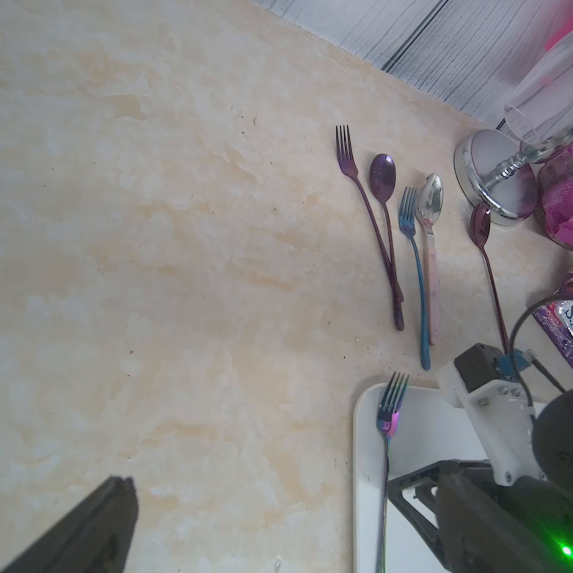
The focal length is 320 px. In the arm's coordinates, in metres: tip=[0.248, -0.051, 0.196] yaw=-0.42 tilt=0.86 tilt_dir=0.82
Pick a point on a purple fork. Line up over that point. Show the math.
Purple fork: pixel (342, 134)
Spot straight below the gripper: (192, 438)
Offset right in the image ≈ 0.153 m
Offset up in the image ≈ 0.317 m
Image right, in the arm's axes = (cos(yaw), sin(yaw)) = (cos(-0.42), sin(-0.42)) = (0.913, -0.408)
Image up, in the arm's axes = (-sin(yaw), cos(yaw)) = (0.408, 0.913)
Move = offset right × image right + offset up × image up = 0.153 × (0.913, -0.408) + 0.317 × (0.408, 0.913) = (0.269, 0.227) m
Goal = tip + move = (0.248, -0.051) + (0.269, 0.227) = (0.517, 0.176) m
Distance to move = √(0.269² + 0.227²) = 0.352 m
Lined up to begin with (within 0.02 m)? 0.352 ≥ 0.02, so no
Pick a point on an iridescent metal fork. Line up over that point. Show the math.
Iridescent metal fork: pixel (387, 416)
Spot straight below the gripper: (192, 438)
Offset right in the image ≈ 0.180 m
Offset up in the image ≈ 0.015 m
Image right, in the arm's axes = (cos(yaw), sin(yaw)) = (cos(-0.42), sin(-0.42)) = (0.913, -0.408)
Image up, in the arm's axes = (-sin(yaw), cos(yaw)) = (0.408, 0.913)
Move = offset right × image right + offset up × image up = 0.180 × (0.913, -0.408) + 0.015 × (0.408, 0.913) = (0.170, -0.060) m
Goal = tip + move = (0.248, -0.051) + (0.170, -0.060) = (0.418, -0.111) m
Distance to move = √(0.170² + (-0.060)²) = 0.180 m
Lined up to begin with (within 0.02 m)? 0.180 ≥ 0.02, so no
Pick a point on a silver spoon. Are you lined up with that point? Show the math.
Silver spoon: pixel (431, 192)
Spot straight below the gripper: (192, 438)
Offset right in the image ≈ 0.271 m
Offset up in the image ≈ 0.262 m
Image right, in the arm's axes = (cos(yaw), sin(yaw)) = (cos(-0.42), sin(-0.42)) = (0.913, -0.408)
Image up, in the arm's axes = (-sin(yaw), cos(yaw)) = (0.408, 0.913)
Move = offset right × image right + offset up × image up = 0.271 × (0.913, -0.408) + 0.262 × (0.408, 0.913) = (0.354, 0.129) m
Goal = tip + move = (0.248, -0.051) + (0.354, 0.129) = (0.602, 0.078) m
Distance to move = √(0.354² + 0.129²) = 0.377 m
Lined up (within 0.02 m)? 0.377 ≥ 0.02, so no
